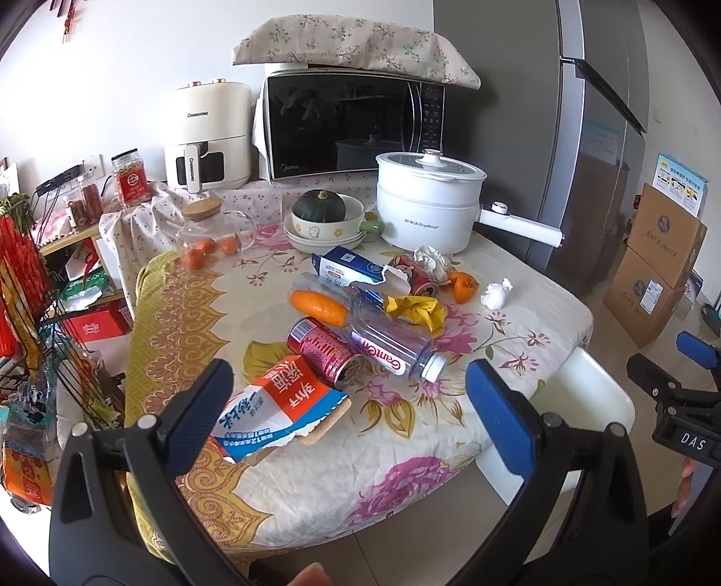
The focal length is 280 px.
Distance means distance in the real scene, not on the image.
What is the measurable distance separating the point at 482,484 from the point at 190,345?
0.61 m

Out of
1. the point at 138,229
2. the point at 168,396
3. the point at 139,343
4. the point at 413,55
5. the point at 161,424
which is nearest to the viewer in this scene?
the point at 161,424

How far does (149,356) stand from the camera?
317mm

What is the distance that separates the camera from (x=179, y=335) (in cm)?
35.7

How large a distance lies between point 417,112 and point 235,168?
47.8 cm

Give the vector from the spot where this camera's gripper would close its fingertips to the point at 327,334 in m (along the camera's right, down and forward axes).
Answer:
(-0.024, 0.023, 0.179)

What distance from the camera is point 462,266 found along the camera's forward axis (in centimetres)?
52.3

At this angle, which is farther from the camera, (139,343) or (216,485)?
(139,343)

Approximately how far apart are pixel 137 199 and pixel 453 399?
32.10 inches

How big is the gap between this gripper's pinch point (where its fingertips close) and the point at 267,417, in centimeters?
16.1

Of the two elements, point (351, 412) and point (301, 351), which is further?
point (301, 351)

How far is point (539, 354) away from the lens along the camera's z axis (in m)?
0.33

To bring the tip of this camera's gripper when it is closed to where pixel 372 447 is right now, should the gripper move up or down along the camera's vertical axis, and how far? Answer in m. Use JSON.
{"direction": "down", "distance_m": 0.131}

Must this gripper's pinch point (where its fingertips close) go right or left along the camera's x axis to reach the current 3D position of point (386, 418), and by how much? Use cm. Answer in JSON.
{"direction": "right", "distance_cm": 4.2}

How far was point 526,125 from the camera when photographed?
52.2 centimetres

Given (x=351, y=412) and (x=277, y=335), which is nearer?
(x=351, y=412)

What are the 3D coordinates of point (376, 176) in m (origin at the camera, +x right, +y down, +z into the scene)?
(0.076, -0.286, 0.696)

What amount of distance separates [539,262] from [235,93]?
2.889 ft

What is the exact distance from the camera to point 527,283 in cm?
47.3

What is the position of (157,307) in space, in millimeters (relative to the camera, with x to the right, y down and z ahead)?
(-336, 41, 403)

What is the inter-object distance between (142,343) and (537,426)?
466 millimetres

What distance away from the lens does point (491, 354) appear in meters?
0.34

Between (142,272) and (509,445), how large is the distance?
2.287 ft

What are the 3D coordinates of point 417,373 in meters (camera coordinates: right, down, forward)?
(0.076, 0.099, 0.288)

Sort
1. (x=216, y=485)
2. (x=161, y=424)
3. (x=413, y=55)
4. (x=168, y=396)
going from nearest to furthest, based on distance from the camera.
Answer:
(x=161, y=424), (x=216, y=485), (x=168, y=396), (x=413, y=55)

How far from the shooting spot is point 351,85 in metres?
0.50

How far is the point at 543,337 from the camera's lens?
354 millimetres
